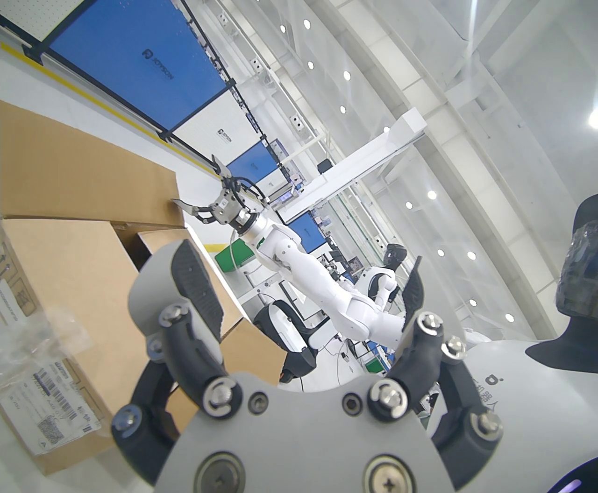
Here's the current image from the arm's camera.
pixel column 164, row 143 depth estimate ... 270.0 cm
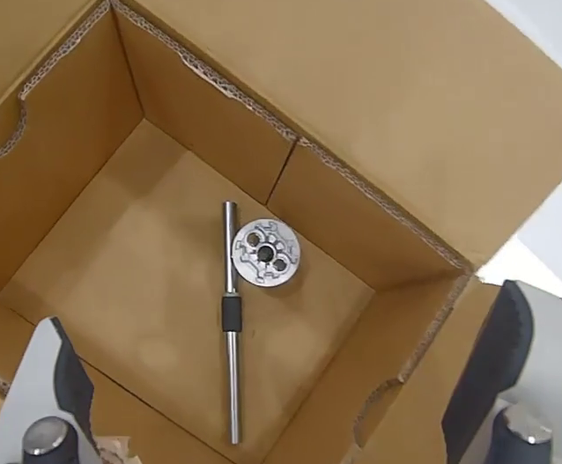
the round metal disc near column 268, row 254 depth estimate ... 37.4 cm
